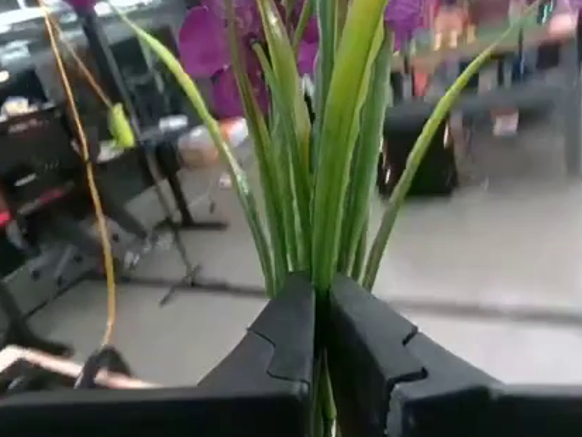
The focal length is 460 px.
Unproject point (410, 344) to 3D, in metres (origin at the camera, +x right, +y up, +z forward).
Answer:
(0.018, -0.019, 0.070)

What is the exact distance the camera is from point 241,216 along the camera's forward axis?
133.06 inches

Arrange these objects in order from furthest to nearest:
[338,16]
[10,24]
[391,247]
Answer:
[10,24]
[391,247]
[338,16]

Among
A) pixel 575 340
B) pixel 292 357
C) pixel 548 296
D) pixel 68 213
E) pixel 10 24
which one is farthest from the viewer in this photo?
pixel 10 24

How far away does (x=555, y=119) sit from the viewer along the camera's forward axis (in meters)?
2.849

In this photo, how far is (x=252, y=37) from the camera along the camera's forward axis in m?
0.122

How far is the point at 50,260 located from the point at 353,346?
3564mm

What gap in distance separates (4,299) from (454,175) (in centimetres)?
269.4

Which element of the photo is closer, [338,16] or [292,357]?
[292,357]

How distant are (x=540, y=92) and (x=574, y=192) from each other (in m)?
0.579

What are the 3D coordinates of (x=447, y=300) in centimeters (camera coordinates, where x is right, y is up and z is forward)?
(66.2, -34.9, 194.8)

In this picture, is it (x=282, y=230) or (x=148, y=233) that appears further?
(x=148, y=233)

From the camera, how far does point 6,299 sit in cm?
243.3

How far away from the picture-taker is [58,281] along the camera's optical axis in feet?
10.077

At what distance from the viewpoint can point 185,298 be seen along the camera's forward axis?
99.76 inches

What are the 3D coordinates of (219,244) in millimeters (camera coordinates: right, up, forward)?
(-482, -174, 3060)

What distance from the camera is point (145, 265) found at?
3053 mm

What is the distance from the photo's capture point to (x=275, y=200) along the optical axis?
0.122 meters

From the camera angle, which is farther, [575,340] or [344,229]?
[575,340]

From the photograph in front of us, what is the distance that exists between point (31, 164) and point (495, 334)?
2.127m

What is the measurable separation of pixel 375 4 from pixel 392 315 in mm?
65

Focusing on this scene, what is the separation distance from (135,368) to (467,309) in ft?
4.806

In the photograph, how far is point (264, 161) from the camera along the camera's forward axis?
12.4 centimetres
